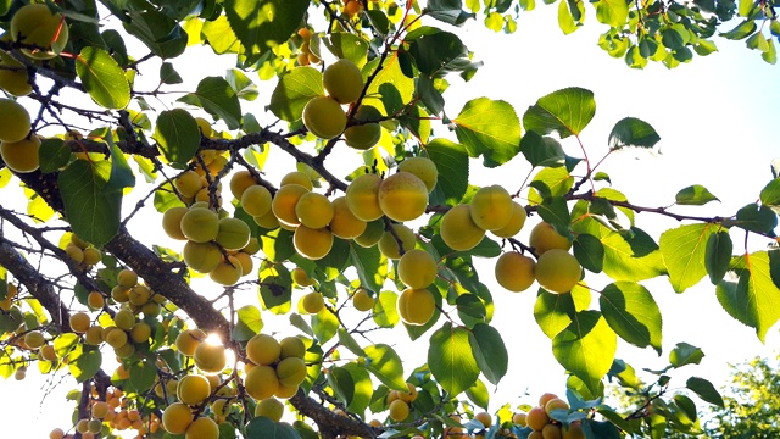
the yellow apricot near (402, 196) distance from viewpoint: 47.8 centimeters
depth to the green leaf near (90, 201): 57.6 centimeters
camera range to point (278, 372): 64.9 centimeters
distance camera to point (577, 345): 59.1 centimeters
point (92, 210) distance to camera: 57.2 centimeters
